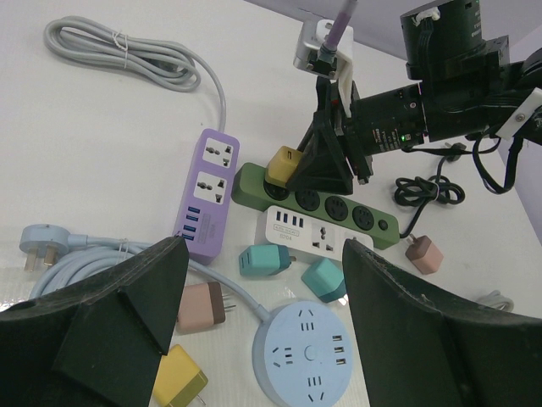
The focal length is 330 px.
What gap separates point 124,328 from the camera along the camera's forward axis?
0.290ft

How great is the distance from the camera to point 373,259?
111 millimetres

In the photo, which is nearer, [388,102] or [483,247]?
[388,102]

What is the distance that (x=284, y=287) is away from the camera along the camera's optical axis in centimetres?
39.4

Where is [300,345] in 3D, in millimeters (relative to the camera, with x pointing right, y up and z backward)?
(26, -144, -342)

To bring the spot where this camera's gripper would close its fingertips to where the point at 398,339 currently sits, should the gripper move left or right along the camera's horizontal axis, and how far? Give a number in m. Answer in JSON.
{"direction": "right", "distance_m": 0.035}

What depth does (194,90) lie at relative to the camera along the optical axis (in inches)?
17.85

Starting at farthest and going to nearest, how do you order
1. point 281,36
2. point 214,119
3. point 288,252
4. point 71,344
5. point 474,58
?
point 281,36 → point 214,119 → point 288,252 → point 474,58 → point 71,344

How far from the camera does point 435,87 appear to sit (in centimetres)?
27.5

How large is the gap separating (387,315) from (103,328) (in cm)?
7.1

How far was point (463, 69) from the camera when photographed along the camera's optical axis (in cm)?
25.8

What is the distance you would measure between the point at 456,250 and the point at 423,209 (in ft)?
0.298

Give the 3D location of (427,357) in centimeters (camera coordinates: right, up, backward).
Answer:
(3.0, -3.0, -6.4)

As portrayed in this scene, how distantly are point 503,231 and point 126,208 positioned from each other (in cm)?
69.3

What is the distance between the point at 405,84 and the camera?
2.371ft

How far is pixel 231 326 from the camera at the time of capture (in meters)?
0.347

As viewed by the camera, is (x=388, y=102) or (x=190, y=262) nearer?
(x=388, y=102)

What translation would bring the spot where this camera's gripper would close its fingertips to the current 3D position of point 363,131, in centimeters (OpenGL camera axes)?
(8.7, 8.6, -15.8)

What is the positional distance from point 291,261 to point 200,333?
0.456ft

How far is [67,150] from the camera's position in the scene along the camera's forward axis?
1.133 feet

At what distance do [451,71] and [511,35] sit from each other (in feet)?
2.431

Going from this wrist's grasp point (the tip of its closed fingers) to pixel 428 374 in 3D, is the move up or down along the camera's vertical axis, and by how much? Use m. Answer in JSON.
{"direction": "down", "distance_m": 0.017}

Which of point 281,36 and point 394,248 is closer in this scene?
point 394,248

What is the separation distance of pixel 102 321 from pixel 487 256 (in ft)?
2.230

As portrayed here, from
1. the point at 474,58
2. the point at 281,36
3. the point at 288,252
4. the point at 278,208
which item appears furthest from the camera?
the point at 281,36

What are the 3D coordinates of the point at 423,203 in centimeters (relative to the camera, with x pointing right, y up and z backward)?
(24.9, 0.5, -55.1)

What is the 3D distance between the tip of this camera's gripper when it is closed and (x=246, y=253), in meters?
0.214
